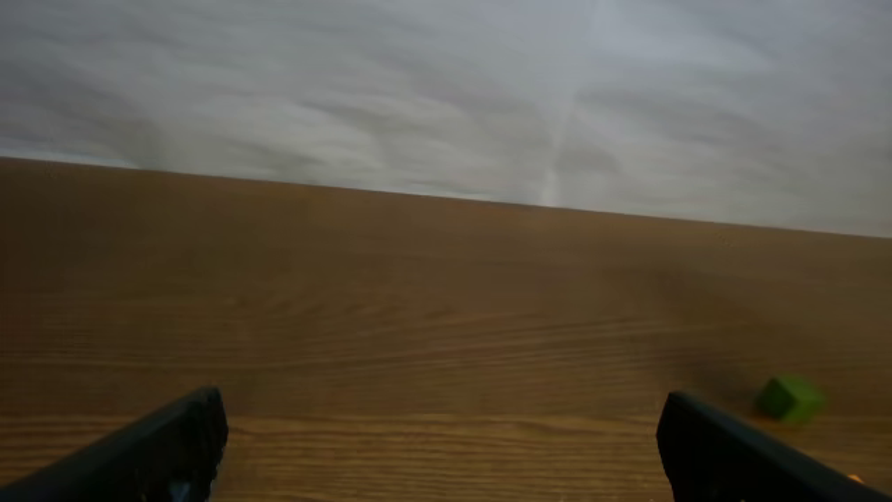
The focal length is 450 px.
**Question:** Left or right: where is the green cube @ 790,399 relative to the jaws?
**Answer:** Right.

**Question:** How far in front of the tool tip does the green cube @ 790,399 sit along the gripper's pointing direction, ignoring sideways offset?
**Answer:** 20.2 cm.

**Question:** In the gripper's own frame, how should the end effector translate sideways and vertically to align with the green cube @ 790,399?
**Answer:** Right by 27.4 cm; down by 18.7 cm.

